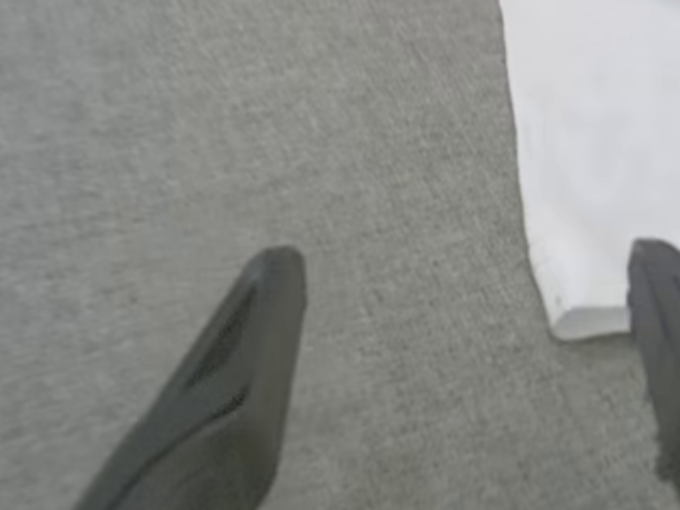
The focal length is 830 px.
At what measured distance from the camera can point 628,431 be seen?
132mm

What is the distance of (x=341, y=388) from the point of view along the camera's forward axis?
133 millimetres

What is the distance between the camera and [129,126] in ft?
0.529

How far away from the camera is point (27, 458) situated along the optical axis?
125 millimetres

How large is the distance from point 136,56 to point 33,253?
5.0 cm

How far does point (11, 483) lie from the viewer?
0.123 meters

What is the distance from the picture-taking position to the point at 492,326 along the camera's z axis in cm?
14.1

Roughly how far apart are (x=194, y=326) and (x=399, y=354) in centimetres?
3.3

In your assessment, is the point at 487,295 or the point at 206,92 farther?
the point at 206,92

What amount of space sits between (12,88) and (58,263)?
4.3 centimetres

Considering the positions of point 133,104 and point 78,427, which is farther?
point 133,104

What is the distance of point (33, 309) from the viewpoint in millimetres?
138

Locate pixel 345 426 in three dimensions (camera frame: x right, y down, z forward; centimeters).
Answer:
(0.1, 2.6, 13.0)

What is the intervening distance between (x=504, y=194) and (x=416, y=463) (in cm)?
5.6

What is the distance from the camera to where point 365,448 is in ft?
0.420

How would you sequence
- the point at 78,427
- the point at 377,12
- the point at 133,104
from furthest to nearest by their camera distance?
the point at 377,12 → the point at 133,104 → the point at 78,427

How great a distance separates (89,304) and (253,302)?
0.052 metres

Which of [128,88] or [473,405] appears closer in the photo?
[473,405]

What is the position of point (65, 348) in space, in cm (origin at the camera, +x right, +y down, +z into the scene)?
(-4.1, 1.4, 13.5)

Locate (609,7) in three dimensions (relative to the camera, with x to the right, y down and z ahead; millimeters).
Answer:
(63, -58, 184)

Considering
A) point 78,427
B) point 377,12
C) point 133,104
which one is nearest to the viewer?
point 78,427

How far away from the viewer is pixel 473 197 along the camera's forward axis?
156mm
